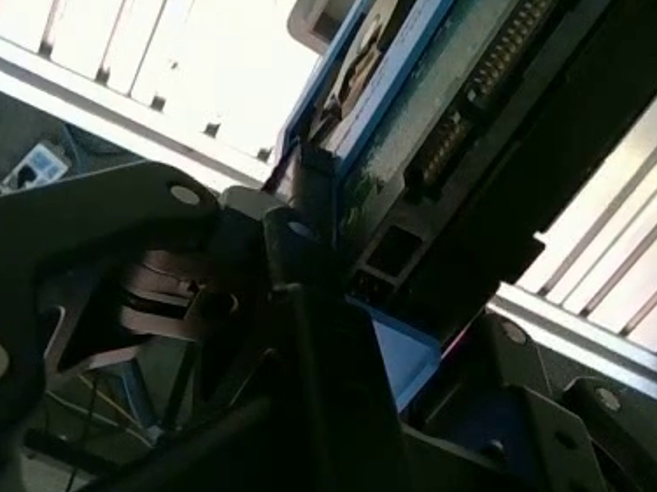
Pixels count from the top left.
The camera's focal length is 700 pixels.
the surface at 650,84 z distance from camera - 0.101 m
line length the surface at 650,84 to the surface at 473,298 - 0.044 m
camera-to-surface at 473,298 distance - 0.121 m
the surface at 528,104 distance from lens - 0.105 m
the surface at 100,151 depth beyond the surface at 475,123 - 1.302 m
dist the surface at 100,151 to the surface at 505,261 - 1.398 m
